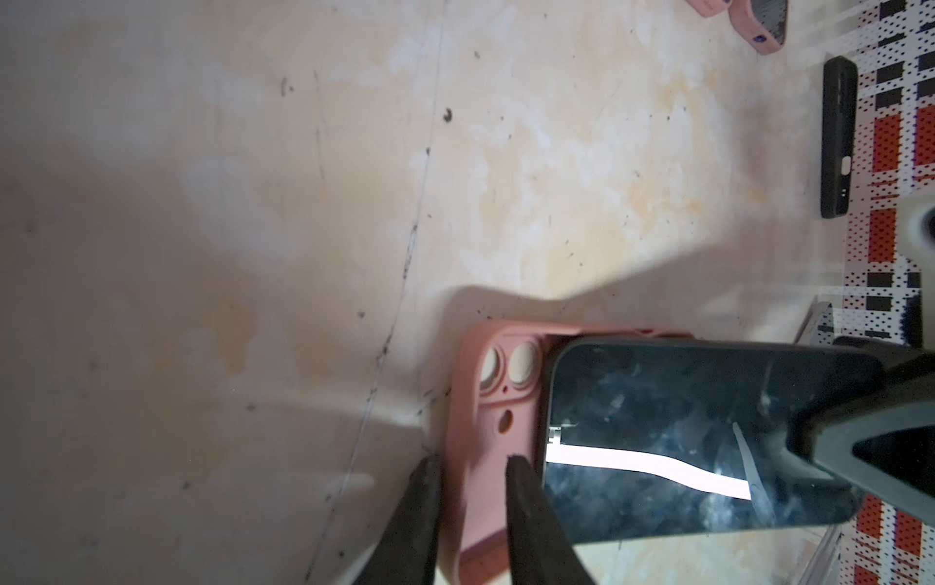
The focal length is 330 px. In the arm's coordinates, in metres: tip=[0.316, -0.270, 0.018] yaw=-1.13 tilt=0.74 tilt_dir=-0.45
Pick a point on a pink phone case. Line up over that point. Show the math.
Pink phone case: at (495, 411)
Spot straight below the gripper: (471, 479)
Gap right in the picture ≈ 0.011 m
Gap up in the picture ≈ 0.015 m
Picture right, in the arm's axes = (cos(yaw), sin(yaw)) = (cos(-1.13), sin(-1.13)) = (0.427, -0.904)
Picture up, in the arm's axes = (-sin(yaw), cos(yaw)) = (0.904, 0.427)
Move = gap right · picture right + gap up · picture up = 0.011 · (0.427, -0.904) + 0.015 · (0.904, 0.427) = (0.018, -0.004) m
New position = tip + move = (0.316, -0.270) + (0.018, -0.004) = (0.334, -0.274) m
Length of the move = √(0.018² + (-0.004)²) = 0.018 m
Lined up before moving (within 0.02 m)? 0.018 < 0.02, so yes
